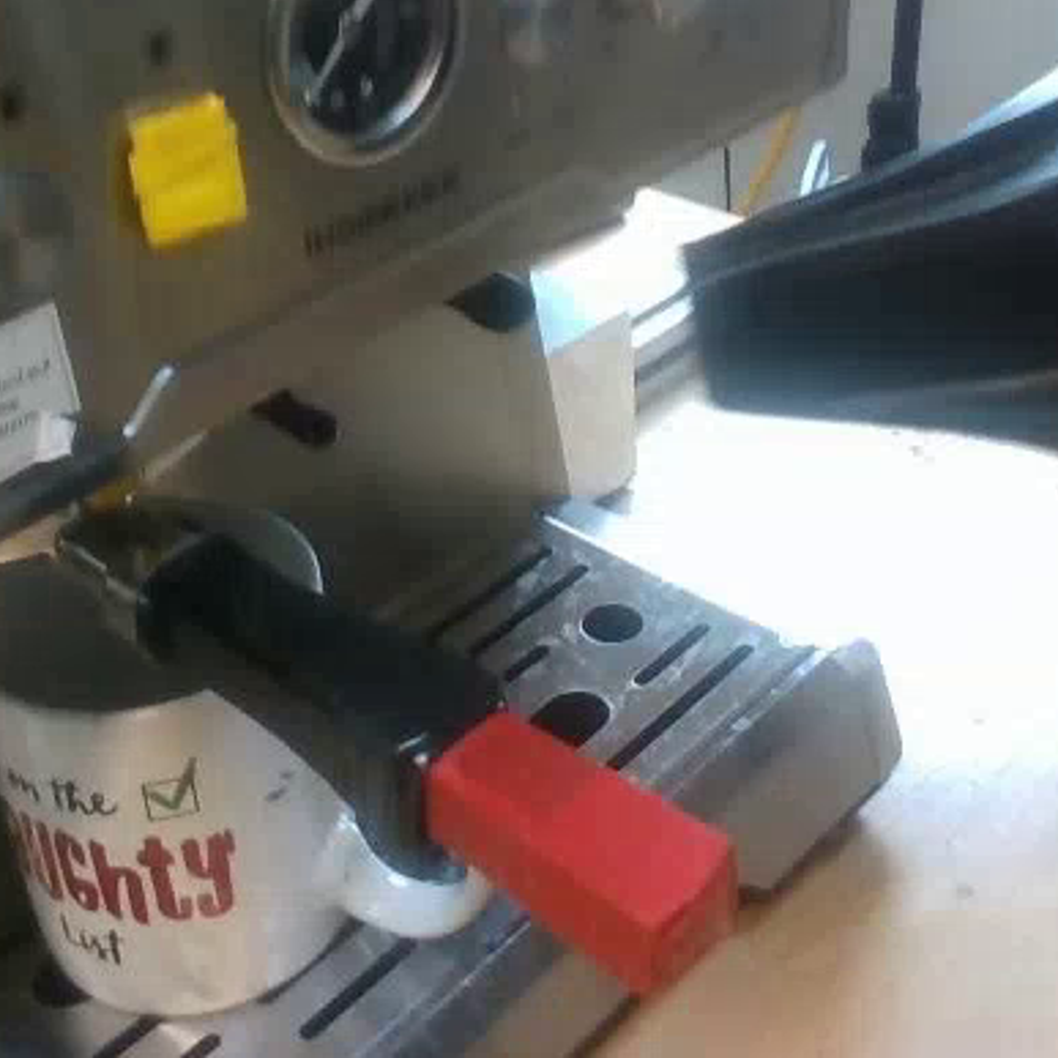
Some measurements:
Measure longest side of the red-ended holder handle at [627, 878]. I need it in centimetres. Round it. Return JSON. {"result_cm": 5}
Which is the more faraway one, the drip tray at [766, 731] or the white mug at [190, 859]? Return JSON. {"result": "drip tray"}
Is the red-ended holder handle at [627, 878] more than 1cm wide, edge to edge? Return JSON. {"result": true}
